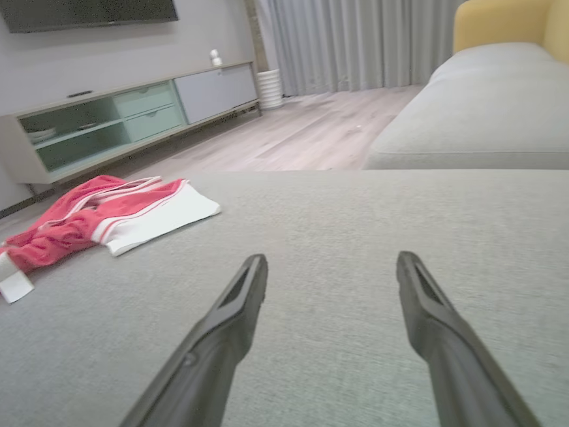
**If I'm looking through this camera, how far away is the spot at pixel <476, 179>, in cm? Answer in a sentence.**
From the viewpoint of this photo, the spot at pixel <476, 179> is 35.6 cm away.

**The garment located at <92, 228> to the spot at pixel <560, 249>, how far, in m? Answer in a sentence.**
distance from the garment located at <92, 228> to the spot at pixel <560, 249> is roughly 0.478 m

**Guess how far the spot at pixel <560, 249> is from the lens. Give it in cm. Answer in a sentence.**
The camera sees the spot at pixel <560, 249> at a depth of 21.5 cm.

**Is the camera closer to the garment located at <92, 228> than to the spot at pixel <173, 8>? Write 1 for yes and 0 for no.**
1

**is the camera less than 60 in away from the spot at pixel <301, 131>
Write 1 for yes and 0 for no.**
0

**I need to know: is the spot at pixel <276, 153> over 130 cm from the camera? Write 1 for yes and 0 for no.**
1

